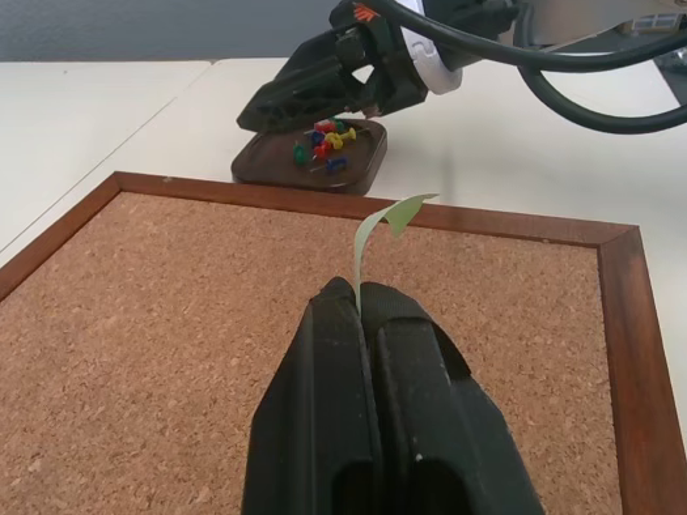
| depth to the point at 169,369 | 19.6 cm |
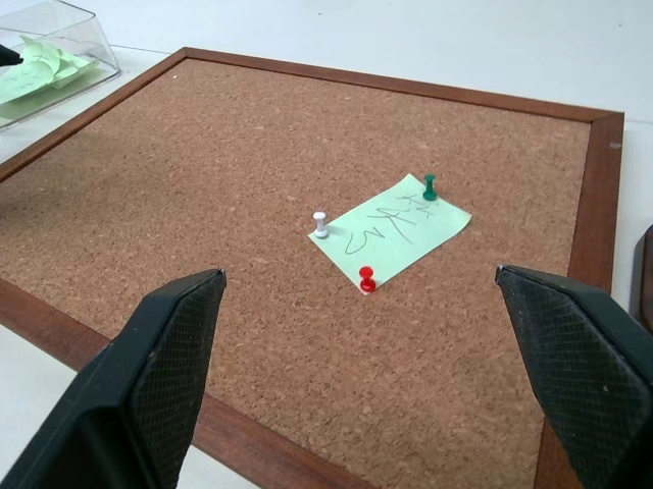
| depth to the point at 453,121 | 28.2 cm |
